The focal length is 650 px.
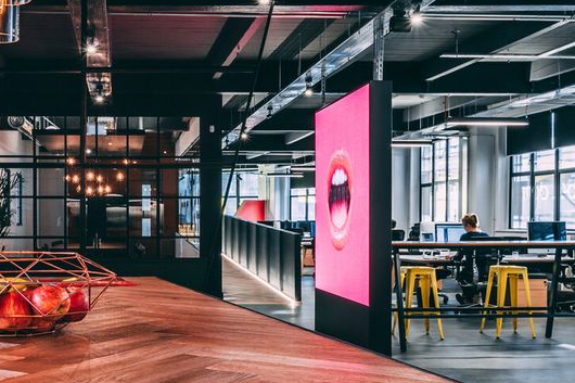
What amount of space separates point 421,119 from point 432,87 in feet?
13.6

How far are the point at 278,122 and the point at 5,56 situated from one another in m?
6.49

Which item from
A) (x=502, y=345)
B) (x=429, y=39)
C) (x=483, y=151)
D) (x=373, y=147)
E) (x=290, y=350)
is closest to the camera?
(x=290, y=350)

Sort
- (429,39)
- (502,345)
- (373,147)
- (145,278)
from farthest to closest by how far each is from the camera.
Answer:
1. (429,39)
2. (502,345)
3. (373,147)
4. (145,278)

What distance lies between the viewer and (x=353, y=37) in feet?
22.0

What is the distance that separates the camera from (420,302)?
24.3 feet

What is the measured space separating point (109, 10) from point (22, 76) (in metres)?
4.68

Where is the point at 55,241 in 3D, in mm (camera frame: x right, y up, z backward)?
(-3561, -768, -9902)

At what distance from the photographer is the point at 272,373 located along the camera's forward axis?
1.02 m

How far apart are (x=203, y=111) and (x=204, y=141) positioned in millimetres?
460

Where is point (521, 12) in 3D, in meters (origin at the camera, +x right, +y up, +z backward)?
(2.28, 1.75, -6.42)

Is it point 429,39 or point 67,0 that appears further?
point 429,39

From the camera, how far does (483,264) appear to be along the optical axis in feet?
29.8

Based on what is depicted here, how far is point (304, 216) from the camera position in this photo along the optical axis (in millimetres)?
30526

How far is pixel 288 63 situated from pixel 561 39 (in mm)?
3908

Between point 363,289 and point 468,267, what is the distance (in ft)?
15.1

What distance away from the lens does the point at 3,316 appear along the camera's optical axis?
117 cm

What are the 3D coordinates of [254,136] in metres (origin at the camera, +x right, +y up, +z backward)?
(-0.99, 1.65, -19.41)

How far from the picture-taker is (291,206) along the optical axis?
30.5 metres

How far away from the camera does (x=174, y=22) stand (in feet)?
23.5

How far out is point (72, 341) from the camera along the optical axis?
1217mm

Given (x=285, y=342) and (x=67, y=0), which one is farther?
(x=67, y=0)

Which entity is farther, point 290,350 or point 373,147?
point 373,147
